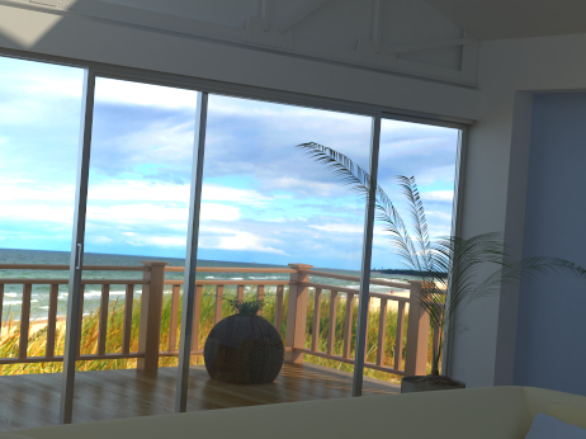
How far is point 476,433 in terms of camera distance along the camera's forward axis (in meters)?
4.29

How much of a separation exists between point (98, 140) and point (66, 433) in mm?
2843

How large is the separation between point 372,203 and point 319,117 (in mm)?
690

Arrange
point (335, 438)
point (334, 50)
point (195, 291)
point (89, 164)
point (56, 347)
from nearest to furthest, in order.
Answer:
1. point (335, 438)
2. point (89, 164)
3. point (195, 291)
4. point (334, 50)
5. point (56, 347)

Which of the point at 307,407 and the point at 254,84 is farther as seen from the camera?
the point at 254,84

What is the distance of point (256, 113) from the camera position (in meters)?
6.61

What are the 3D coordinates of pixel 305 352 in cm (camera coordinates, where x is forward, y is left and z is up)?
(694, -8, -81)

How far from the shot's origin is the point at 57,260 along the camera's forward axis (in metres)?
12.5

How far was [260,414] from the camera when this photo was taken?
12.5ft

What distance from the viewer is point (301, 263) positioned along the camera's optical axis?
6882mm

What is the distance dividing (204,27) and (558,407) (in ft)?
10.1

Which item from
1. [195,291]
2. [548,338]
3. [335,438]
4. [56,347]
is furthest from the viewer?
[56,347]

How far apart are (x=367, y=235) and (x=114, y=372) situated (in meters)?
1.90

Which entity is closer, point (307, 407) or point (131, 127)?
point (307, 407)

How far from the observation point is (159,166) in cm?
623

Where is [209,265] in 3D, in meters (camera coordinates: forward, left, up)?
(6.47, 0.47, -0.26)

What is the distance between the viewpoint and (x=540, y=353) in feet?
24.4

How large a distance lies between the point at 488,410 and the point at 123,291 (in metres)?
2.44

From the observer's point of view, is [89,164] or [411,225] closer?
[89,164]

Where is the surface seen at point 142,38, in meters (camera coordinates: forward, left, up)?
(6.04, 0.79, 0.96)

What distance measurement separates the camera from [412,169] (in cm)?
749

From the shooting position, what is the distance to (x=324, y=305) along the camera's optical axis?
701cm

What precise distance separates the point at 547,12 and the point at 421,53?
920mm
